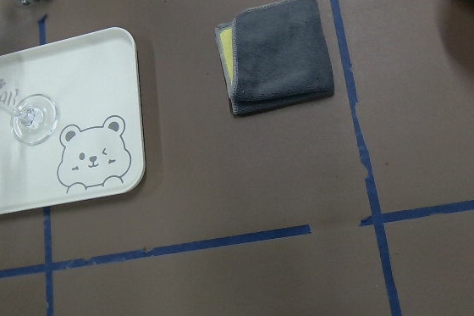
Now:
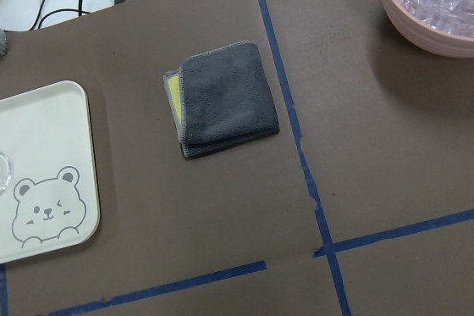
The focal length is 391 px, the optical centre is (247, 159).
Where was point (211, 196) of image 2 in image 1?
[258, 156]
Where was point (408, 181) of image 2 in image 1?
[468, 156]
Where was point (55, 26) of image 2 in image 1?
out of view
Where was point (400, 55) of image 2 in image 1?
[472, 21]
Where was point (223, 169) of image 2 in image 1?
[272, 129]
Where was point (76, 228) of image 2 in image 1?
[121, 177]
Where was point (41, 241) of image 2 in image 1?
[86, 187]
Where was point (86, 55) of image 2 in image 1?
[136, 2]
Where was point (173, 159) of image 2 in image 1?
[220, 116]
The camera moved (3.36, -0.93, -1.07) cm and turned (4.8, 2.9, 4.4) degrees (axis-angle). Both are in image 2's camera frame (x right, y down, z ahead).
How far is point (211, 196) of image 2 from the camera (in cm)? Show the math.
Same point in image 1: (258, 156)
Lens distortion: small
Without the rotation = (258, 156) rotated by (-4.8, -2.9, -4.4) degrees = (239, 189)
Parallax in x = 239 − 211 = 28 px
Pixels from centre = 239 − 247 = -8 px
Depth = (focal length × move right − pixels from centre × move ahead) ÷ parallax = (391 × 3.36 − (-8) × (-1.07)) ÷ 28 = (1313.76 − 8.56) ÷ 28 = 1305.2 ÷ 28 = 46.6 cm
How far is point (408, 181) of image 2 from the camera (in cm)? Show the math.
Same point in image 1: (468, 156)
Lens distortion: small
Without the rotation = (468, 156) rotated by (-4.8, -2.9, -4.4) degrees = (443, 173)
Parallax in x = 443 − 408 = 35 px
Pixels from centre = 443 − 247 = 196 px
Depth = (focal length × move right − pixels from centre × move ahead) ÷ parallax = (391 × 3.36 − 196 × (-1.07)) ÷ 35 = (1313.76 − (-209.72)) ÷ 35 = 1523.48 ÷ 35 = 43.5 cm
